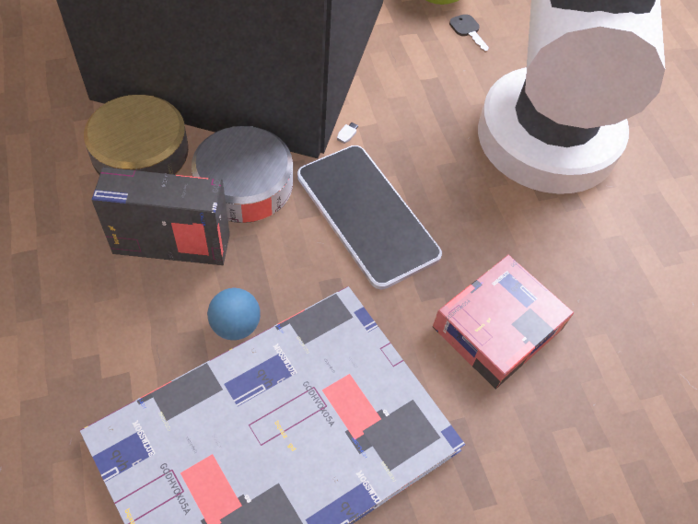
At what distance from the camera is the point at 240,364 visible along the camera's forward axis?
540 mm

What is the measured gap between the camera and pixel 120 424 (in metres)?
0.511

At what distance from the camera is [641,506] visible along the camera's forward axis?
517 mm

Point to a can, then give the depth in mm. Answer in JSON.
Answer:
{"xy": [247, 170], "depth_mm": 612}

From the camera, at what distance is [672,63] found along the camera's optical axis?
0.768m

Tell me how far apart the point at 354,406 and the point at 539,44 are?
30.3 centimetres

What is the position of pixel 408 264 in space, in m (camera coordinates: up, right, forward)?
(-0.002, 0.049, 0.604)

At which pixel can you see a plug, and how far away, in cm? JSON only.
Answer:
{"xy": [347, 133], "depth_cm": 68.0}

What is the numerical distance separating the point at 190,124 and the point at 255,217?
128 millimetres

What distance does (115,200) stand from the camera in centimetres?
53.8

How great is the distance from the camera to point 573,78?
1.843ft

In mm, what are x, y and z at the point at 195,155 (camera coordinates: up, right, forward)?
(90, -130, 619)

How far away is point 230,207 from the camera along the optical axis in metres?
0.603

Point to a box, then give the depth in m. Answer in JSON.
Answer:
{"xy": [163, 215], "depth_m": 0.548}

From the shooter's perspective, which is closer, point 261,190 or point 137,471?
point 137,471

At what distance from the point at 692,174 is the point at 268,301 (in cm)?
41.7

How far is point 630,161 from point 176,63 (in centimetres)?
42.4

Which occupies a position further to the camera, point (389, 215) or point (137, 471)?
point (389, 215)

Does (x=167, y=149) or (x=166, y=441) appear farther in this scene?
(x=167, y=149)

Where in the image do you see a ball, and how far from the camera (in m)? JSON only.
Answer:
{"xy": [233, 314], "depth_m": 0.537}

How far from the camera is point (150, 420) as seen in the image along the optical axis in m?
0.513
